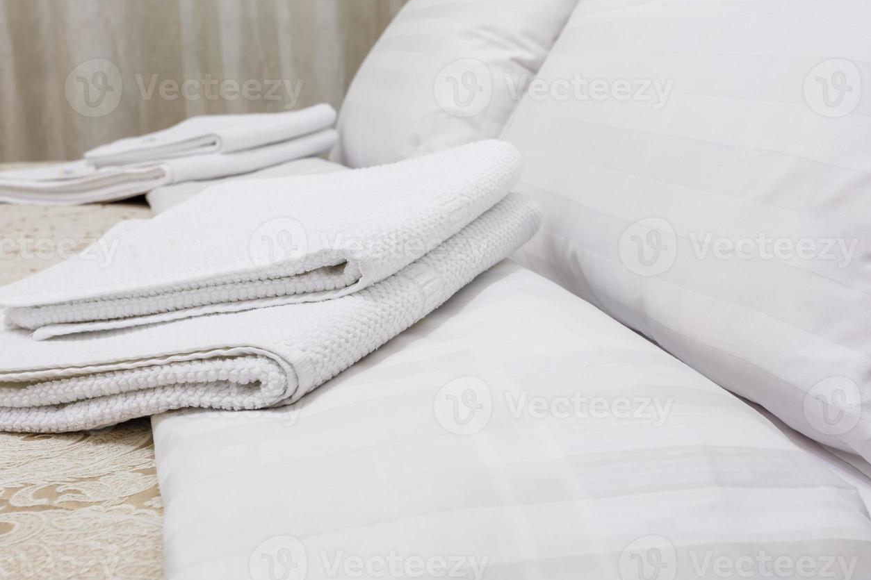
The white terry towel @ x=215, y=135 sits 1.3 metres from the camera.
